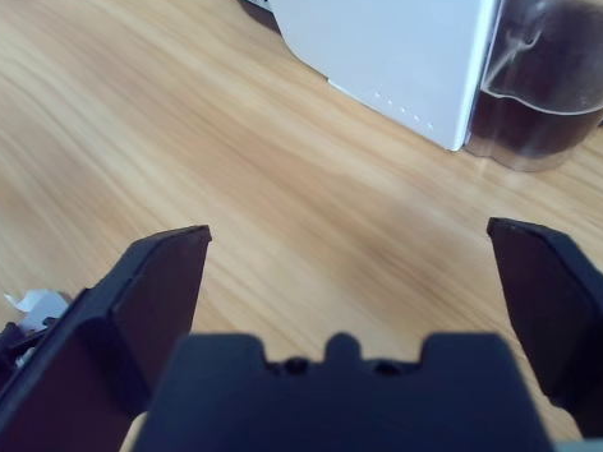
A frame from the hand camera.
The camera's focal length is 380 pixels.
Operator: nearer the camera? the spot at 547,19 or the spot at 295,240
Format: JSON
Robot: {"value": "spot at 547,19"}
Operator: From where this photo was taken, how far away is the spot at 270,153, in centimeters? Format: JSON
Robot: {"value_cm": 31.8}
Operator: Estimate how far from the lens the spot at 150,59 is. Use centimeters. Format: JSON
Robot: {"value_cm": 39.0}
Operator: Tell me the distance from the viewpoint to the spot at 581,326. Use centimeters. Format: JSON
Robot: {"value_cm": 7.1}
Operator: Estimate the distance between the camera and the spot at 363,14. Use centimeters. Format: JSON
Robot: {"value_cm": 22.2}
